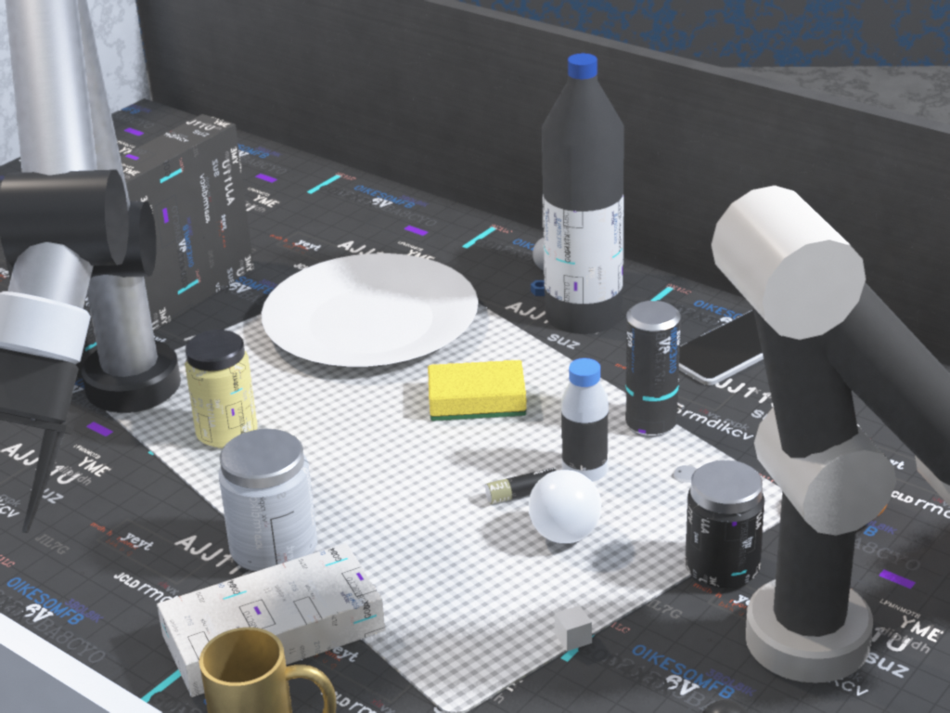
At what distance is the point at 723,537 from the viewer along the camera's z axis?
1.466 metres

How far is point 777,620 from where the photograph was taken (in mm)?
1417

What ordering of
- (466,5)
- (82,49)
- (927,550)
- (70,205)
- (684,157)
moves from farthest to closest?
(466,5) > (684,157) > (927,550) > (82,49) > (70,205)

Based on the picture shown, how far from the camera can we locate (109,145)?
1.628m

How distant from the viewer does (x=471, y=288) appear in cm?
192.4

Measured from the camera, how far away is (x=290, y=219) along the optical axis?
213.3 centimetres

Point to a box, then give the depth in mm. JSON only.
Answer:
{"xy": [281, 604], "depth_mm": 1451}

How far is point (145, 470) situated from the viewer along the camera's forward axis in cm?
169.3

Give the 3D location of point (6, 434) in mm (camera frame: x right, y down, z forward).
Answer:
(-491, 82, 1755)

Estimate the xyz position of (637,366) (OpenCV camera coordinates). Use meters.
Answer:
(0.161, 0.010, 1.659)

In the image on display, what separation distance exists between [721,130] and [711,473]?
53.7cm

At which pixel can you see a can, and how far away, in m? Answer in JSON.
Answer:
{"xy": [652, 368], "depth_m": 1.653}

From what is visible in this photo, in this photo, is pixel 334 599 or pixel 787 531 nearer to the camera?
pixel 787 531

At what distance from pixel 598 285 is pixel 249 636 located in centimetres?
67.5

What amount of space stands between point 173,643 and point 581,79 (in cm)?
71.9

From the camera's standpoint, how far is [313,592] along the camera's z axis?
1463 millimetres

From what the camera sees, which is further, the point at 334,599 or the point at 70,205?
the point at 334,599

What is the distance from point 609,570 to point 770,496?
0.192m

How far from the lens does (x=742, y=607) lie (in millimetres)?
1486
